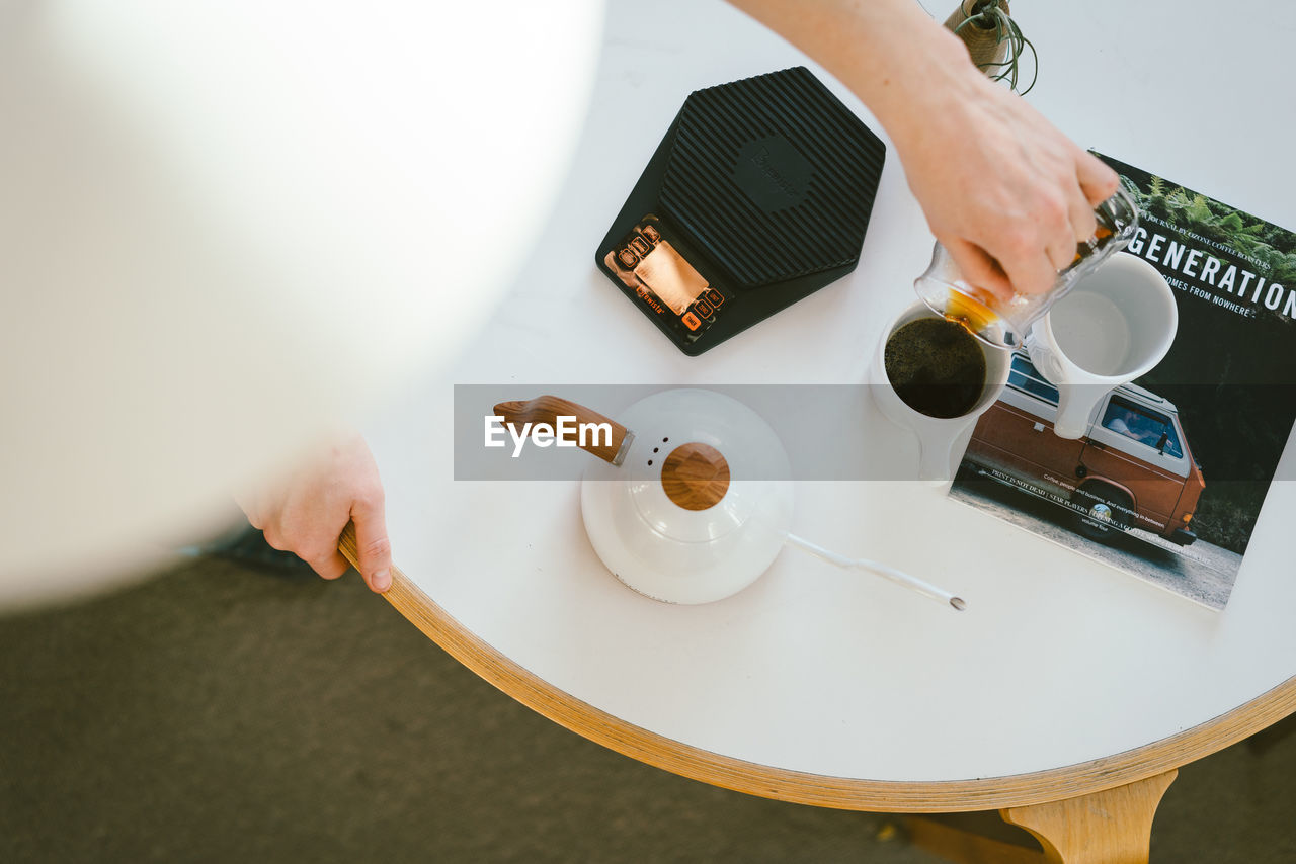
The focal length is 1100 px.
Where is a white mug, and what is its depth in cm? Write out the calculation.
Position in the image: (1103, 336)
Endpoints: (1054, 431), (1153, 267)
Size in the image = √((1153 - 1054)² + (431 - 267)²) = 192 px
Physical size ≈ 10.9 cm
Distance = focal length × physical size / size in the image = 1100 × 10.9 / 192 = 62.4 cm
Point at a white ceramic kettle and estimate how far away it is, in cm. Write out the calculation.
Position in the image: (690, 495)
Endpoints: (495, 406), (962, 608)
Size in the image = √((962 - 495)² + (608 - 406)²) = 509 px
Physical size ≈ 27.1 cm
Distance = focal length × physical size / size in the image = 1100 × 27.1 / 509 = 58.6 cm
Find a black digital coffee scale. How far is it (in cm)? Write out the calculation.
Position in the image: (745, 206)
Endpoints: (642, 310), (846, 107)
Size in the image = √((846 - 642)² + (310 - 107)²) = 288 px
Physical size ≈ 16.7 cm
Distance = focal length × physical size / size in the image = 1100 × 16.7 / 288 = 63.8 cm
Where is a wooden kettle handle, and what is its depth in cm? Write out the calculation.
Position in the image: (570, 410)
Endpoints: (502, 402), (629, 444)
Size in the image = √((629 - 502)² + (444 - 402)²) = 134 px
Physical size ≈ 6.8 cm
Distance = focal length × physical size / size in the image = 1100 × 6.8 / 134 = 55.8 cm
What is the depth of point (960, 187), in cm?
52.0
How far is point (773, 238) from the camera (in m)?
0.631
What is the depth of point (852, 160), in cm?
64.3
